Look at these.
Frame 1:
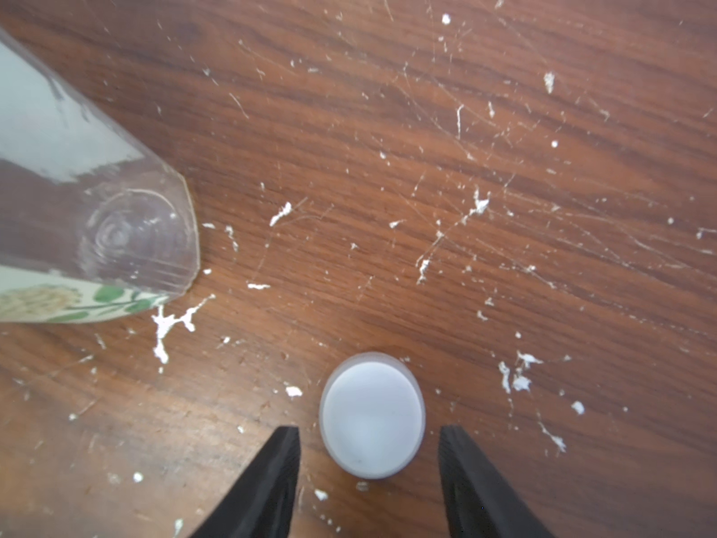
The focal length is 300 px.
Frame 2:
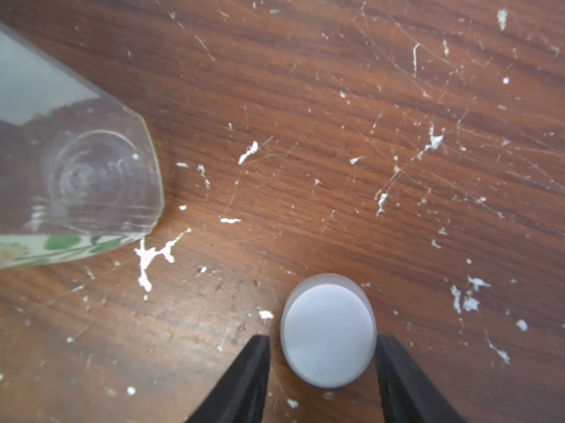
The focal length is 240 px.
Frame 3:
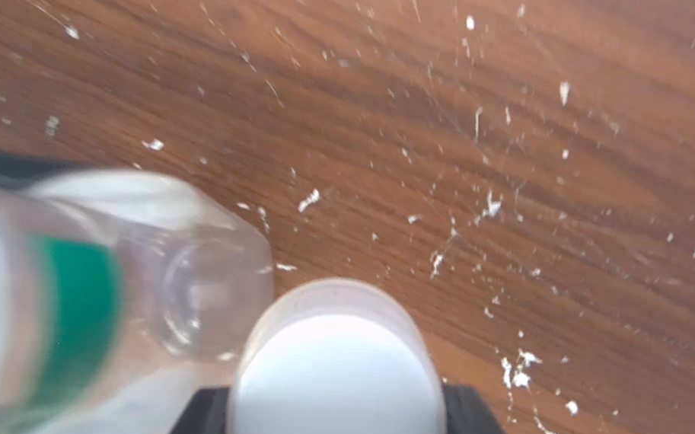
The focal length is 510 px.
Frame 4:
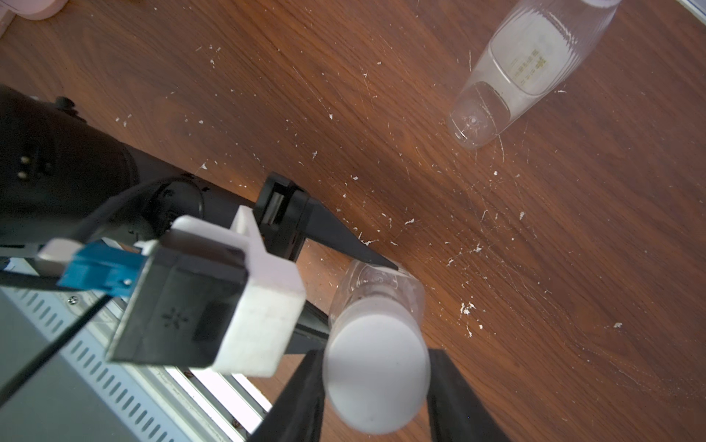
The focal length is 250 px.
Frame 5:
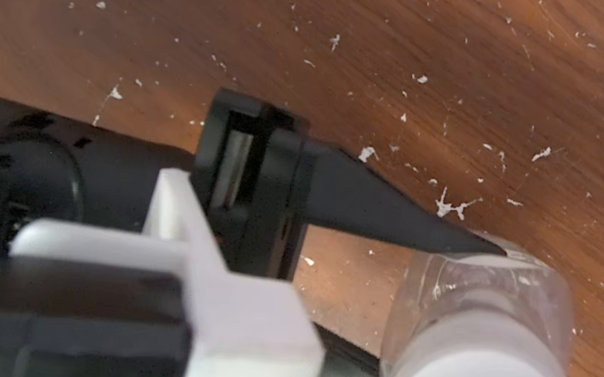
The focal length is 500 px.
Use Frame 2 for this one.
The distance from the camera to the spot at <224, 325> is 4.5 in.
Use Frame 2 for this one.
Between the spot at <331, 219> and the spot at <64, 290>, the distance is 5.2 in.
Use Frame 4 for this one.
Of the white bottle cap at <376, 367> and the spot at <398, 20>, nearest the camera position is the white bottle cap at <376, 367>.
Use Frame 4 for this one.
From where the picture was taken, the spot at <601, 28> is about 6.1 in away.
